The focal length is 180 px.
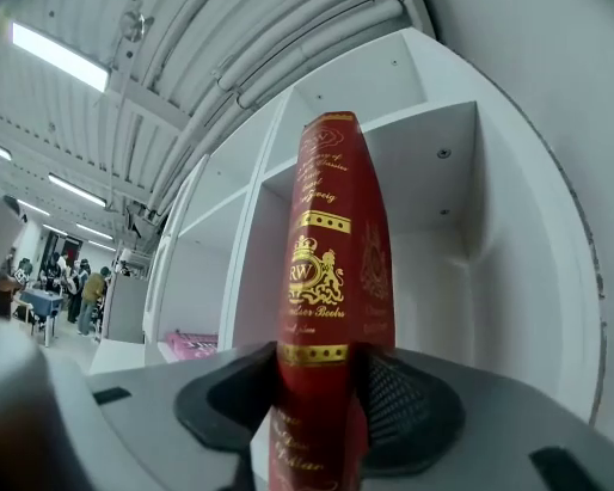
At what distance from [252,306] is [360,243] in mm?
160

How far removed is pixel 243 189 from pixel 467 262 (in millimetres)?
396

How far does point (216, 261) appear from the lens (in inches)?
22.72

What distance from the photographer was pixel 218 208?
332mm

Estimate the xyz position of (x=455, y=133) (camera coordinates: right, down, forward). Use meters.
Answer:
(0.139, -0.112, 0.127)

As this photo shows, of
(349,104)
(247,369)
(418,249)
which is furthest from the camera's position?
(349,104)

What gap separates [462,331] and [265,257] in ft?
1.08

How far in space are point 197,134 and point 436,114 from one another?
1.75 metres

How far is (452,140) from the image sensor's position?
0.14 m

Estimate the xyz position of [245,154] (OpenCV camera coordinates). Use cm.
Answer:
(-21.1, -30.9, 57.5)

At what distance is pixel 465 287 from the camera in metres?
0.23

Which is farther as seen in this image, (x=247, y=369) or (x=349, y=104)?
(x=349, y=104)

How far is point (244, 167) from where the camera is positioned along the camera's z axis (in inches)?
24.95

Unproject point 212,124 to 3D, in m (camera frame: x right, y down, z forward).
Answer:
(-0.773, -0.978, 1.251)

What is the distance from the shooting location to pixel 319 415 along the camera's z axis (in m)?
0.06

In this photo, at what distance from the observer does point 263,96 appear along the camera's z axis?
0.92 m

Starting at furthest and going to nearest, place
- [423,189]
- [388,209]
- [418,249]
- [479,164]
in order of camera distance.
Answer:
[418,249] > [388,209] > [423,189] > [479,164]

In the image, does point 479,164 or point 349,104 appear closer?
point 479,164

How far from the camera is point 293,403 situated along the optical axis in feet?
0.22

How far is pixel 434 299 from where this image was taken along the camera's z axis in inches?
10.26

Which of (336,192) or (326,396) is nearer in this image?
(326,396)

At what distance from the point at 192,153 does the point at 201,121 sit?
380 mm

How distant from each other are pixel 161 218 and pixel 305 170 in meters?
3.22
